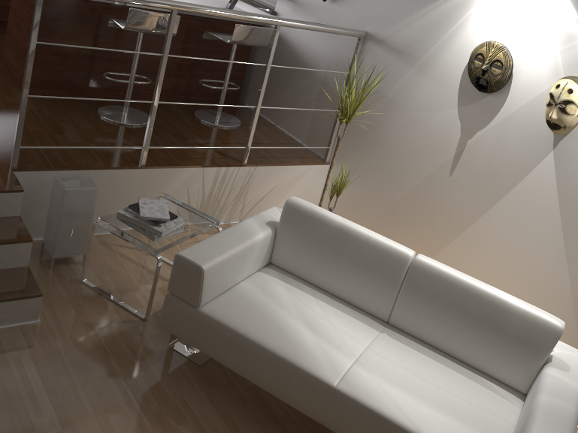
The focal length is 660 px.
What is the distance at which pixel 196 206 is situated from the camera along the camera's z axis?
14.8ft

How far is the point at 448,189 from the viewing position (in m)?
4.16

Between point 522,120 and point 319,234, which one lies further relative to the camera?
point 522,120

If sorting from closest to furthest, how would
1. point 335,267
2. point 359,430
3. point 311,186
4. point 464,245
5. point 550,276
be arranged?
point 359,430 < point 335,267 < point 550,276 < point 464,245 < point 311,186

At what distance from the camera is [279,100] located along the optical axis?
550 cm

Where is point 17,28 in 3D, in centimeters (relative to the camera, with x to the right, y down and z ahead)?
(-203, -140, 484)

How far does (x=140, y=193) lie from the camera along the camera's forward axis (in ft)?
13.8

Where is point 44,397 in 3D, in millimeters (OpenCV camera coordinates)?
(-1005, 732, 2925)

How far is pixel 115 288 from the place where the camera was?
372 centimetres

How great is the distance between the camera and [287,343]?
2.97 metres

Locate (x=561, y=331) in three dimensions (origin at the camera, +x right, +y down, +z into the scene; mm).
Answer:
(1203, 503, 2986)

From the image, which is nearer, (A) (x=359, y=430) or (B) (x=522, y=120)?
(A) (x=359, y=430)

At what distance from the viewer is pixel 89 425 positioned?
285cm

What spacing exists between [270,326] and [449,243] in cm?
161

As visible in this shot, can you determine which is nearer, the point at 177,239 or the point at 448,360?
the point at 448,360

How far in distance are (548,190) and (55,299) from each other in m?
2.68

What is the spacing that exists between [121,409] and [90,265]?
112 centimetres

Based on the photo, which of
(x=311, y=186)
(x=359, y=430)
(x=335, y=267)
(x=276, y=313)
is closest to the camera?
(x=359, y=430)

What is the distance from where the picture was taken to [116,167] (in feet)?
13.2

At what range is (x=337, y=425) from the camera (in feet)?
9.33

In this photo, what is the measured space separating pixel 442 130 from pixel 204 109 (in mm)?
2189

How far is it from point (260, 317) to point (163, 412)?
22.0 inches

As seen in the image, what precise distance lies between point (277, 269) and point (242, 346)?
631 mm
